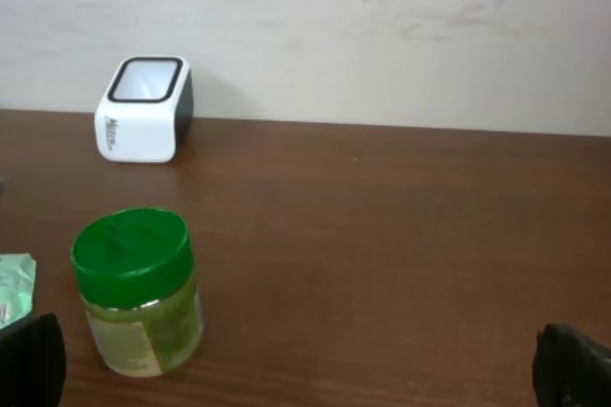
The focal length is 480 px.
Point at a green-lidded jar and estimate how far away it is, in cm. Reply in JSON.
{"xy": [132, 252], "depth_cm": 26.1}
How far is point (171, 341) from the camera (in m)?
0.278
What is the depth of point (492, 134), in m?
0.596
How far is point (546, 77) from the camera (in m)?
0.570
